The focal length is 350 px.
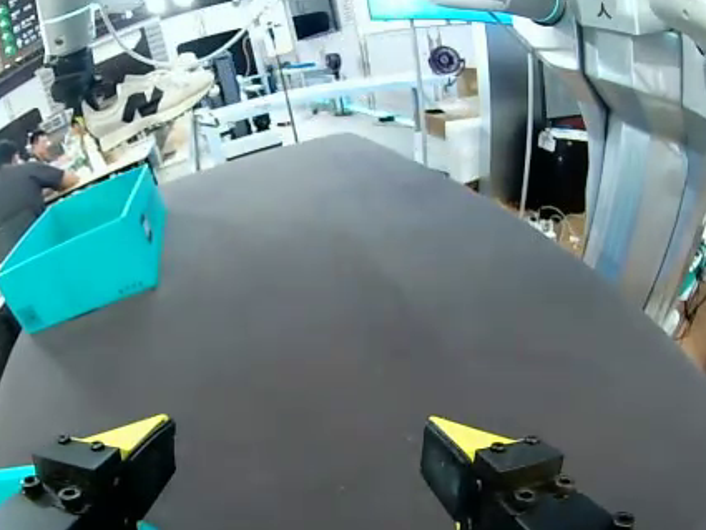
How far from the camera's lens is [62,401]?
0.327 metres

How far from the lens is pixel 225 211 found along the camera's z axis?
2.450ft

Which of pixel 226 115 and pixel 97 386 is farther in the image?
pixel 226 115

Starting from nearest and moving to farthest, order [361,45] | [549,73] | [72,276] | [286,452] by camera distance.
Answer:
[286,452] < [72,276] < [549,73] < [361,45]

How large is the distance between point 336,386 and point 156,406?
0.208m

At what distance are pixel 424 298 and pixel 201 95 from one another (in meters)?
0.574

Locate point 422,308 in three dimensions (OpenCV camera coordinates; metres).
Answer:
(0.088, 0.053, 0.435)

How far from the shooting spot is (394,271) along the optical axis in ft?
1.655

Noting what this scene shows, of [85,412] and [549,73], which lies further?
[549,73]

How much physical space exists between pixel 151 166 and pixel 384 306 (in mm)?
2373

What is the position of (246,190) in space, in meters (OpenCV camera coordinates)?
(-0.262, -0.191, 0.840)

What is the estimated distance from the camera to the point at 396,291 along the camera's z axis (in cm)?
46.7

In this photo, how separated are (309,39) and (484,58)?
489.9cm

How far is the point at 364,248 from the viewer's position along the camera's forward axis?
560 mm

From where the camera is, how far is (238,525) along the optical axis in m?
0.225

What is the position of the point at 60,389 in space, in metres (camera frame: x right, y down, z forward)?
(-0.405, 0.172, 0.343)

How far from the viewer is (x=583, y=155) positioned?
1799 millimetres

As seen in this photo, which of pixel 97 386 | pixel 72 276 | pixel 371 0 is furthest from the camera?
pixel 371 0

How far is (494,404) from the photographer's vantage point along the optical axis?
311 mm

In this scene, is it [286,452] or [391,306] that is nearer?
[286,452]

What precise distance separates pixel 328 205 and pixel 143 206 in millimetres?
369

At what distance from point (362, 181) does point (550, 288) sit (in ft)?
1.590

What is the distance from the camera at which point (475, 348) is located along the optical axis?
374mm
